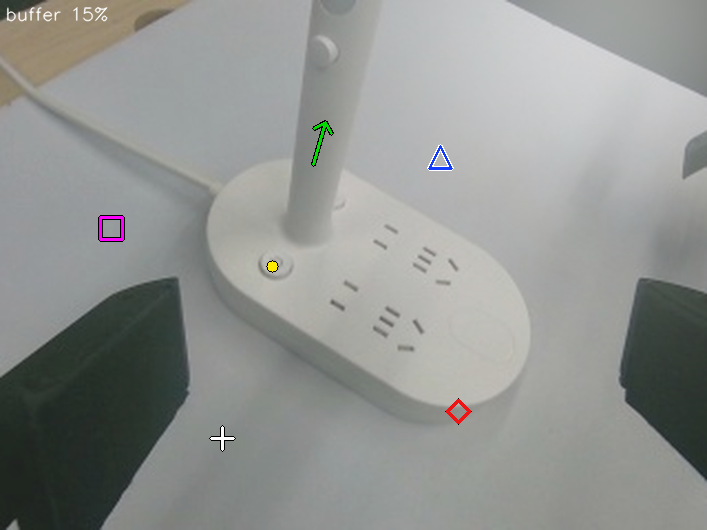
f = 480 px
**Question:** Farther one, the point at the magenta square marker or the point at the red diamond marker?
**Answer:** point at the magenta square marker

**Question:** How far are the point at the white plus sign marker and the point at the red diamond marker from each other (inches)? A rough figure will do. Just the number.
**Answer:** 4

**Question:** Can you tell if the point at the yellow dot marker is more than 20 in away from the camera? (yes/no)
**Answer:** no

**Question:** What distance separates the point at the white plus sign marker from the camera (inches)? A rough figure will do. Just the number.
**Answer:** 9

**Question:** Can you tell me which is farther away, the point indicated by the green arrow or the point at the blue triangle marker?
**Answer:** point at the blue triangle marker

